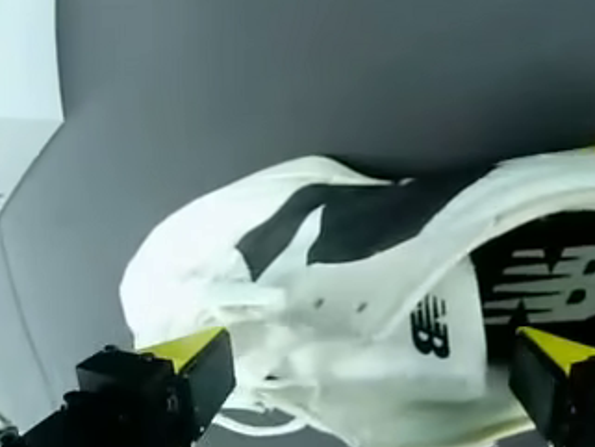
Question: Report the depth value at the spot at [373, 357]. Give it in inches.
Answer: 4.3 in

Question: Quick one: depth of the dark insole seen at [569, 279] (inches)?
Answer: 4.7 in

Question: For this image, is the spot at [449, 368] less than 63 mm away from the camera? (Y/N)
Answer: N

